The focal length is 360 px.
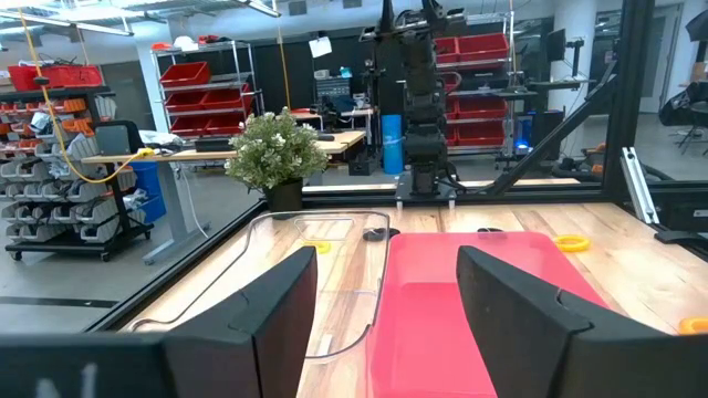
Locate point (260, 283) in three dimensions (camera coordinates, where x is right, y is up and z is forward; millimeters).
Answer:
(-21, -18, 78)

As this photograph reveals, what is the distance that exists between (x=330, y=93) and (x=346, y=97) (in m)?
0.308

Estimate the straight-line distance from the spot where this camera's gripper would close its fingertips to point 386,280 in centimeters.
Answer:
32.1

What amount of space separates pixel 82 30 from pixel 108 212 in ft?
10.315

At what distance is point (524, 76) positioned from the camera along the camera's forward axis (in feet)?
12.881

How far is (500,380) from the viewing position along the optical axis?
82 millimetres

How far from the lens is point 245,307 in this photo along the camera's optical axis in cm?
6.7

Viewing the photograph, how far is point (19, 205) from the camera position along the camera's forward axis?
9.457ft

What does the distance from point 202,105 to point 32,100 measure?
7.197 feet

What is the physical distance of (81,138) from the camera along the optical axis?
2532mm

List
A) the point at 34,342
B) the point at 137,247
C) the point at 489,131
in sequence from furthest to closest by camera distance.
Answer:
the point at 489,131 → the point at 137,247 → the point at 34,342

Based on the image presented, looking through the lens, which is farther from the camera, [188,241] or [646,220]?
[188,241]

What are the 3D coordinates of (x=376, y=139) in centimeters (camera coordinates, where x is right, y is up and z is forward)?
(21.8, 69.7, 398.4)

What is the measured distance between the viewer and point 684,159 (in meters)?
3.314

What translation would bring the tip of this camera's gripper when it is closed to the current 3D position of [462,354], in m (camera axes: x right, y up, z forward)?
(0.095, -0.131, 0.243)

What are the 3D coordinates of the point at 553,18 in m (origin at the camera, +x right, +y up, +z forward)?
(2.118, 1.988, 3.818)

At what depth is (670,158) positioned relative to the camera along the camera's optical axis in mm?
3359

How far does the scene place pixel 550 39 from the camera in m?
3.581

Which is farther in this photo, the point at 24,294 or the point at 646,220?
the point at 24,294

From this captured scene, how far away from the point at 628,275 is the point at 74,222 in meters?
3.443

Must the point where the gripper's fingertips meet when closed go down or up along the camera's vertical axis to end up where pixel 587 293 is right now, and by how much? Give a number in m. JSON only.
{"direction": "down", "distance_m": 0.069}

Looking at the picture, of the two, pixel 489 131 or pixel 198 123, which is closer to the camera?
pixel 489 131

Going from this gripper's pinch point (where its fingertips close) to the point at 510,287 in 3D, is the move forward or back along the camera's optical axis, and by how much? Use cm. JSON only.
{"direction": "back", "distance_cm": 3.2}

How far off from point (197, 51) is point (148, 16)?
0.808 metres

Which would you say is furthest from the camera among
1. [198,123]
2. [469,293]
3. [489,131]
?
[198,123]

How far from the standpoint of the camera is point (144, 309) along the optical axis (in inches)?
18.74

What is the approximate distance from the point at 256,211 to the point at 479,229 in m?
0.461
